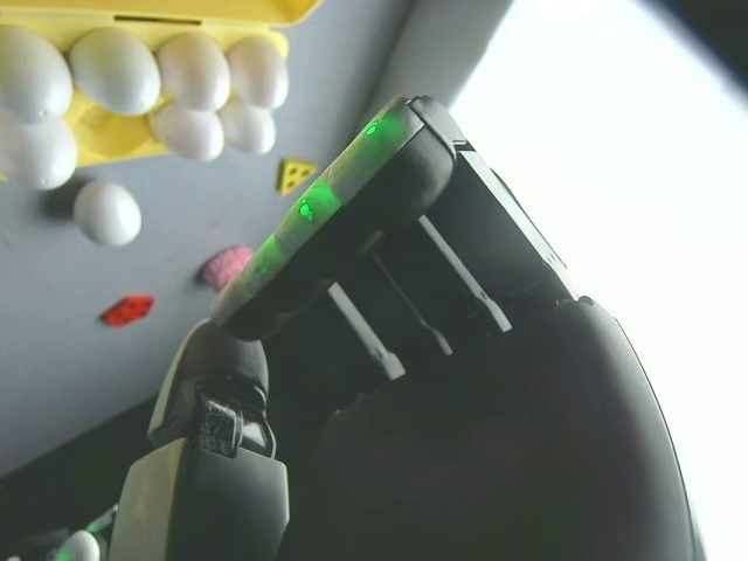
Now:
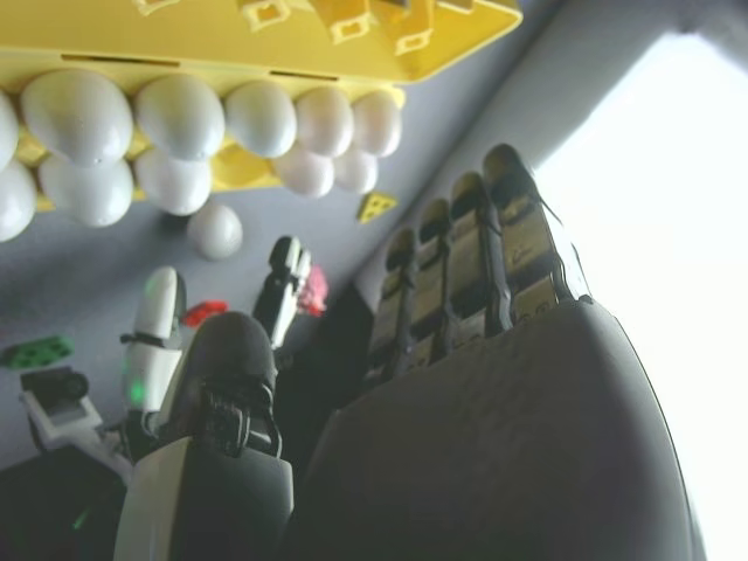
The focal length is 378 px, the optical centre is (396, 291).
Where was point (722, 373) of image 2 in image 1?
[644, 292]
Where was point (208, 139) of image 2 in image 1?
[50, 96]
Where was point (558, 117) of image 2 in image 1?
[459, 57]
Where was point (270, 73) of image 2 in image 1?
[115, 18]
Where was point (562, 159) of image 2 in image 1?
[470, 101]
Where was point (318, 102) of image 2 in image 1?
[182, 50]
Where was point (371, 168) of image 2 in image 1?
[265, 125]
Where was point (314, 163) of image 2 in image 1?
[196, 121]
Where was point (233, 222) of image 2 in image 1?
[126, 201]
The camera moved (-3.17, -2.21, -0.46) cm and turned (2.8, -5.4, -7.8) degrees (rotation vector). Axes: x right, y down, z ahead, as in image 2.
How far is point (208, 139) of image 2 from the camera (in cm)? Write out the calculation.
Match in image 1: (50, 96)
Lens distortion: too large to triangulate
Depth: about 18.2 cm
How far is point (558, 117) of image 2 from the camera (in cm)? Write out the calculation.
Match in image 1: (459, 57)
Lens distortion: small
Without the rotation = (459, 57) rotated by (-2.8, 5.4, 7.8) degrees = (524, 90)
Disparity in x = 524 - 558 = -34 px
Pixels from centre = 524 - 396 = 128 px
Depth = (focal length * move right - pixels from centre * move ahead) / disparity = (378 * (-3.17) - 128 * (-0.46)) / (-34) = (-1198.26 - (-58.88)) / (-34) = -1139.38 / (-34) = 33.5 cm
